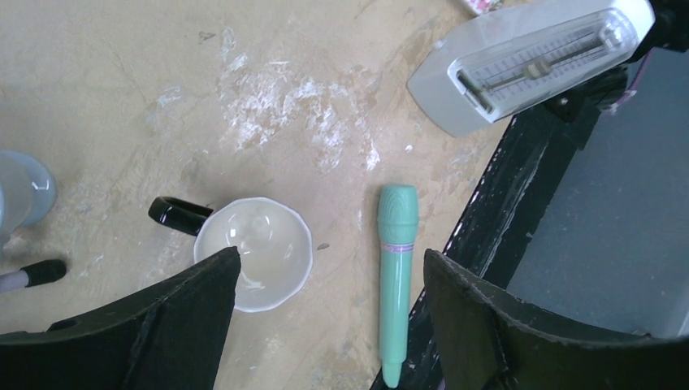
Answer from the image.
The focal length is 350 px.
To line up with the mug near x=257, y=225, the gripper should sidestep left.
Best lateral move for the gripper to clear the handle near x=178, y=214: right.
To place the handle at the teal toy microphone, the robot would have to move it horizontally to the right in the image.
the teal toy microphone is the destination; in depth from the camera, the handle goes farther
